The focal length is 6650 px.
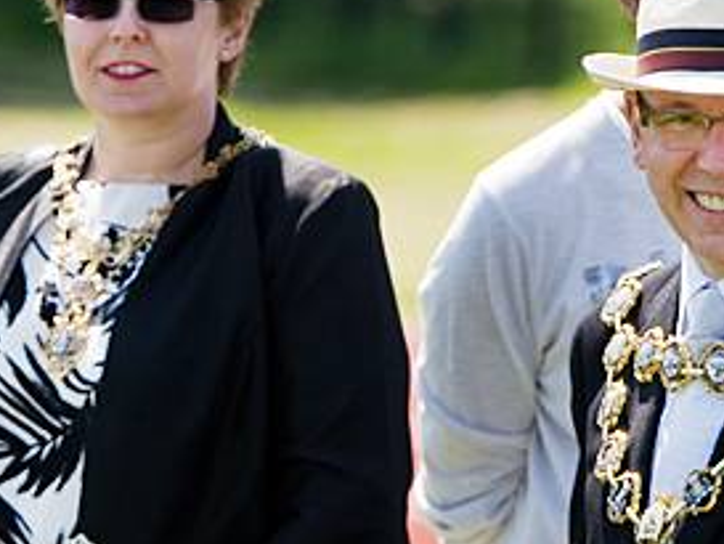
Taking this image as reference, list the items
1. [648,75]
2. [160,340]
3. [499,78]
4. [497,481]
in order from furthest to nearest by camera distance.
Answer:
[499,78] → [497,481] → [160,340] → [648,75]

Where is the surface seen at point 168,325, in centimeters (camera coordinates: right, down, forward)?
(-26, 7, 908)

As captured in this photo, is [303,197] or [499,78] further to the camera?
[499,78]

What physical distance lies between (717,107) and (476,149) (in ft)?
146

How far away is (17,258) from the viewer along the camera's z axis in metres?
9.48

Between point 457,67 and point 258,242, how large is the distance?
55.2 meters

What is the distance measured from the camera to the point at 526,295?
1046cm

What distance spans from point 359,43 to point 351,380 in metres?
58.2

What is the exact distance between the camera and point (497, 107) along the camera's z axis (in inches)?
2288

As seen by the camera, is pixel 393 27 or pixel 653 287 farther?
pixel 393 27

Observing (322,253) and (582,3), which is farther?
(582,3)

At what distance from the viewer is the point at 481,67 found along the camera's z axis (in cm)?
6384

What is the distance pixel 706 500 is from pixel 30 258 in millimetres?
2210

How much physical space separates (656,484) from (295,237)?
1.59m

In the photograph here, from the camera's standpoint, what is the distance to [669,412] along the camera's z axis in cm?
773

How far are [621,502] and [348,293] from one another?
152 centimetres

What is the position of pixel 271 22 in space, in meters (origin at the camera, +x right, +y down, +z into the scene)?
(-0.95, -2.63, 70.30)

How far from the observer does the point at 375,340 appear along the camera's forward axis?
915 cm

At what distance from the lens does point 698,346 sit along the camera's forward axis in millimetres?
7684

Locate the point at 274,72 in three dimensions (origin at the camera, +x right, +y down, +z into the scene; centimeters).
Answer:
(-86, -196, 6548)

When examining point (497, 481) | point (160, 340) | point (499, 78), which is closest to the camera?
point (160, 340)

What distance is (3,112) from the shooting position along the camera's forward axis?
200ft

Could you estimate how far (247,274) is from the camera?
9.10 meters
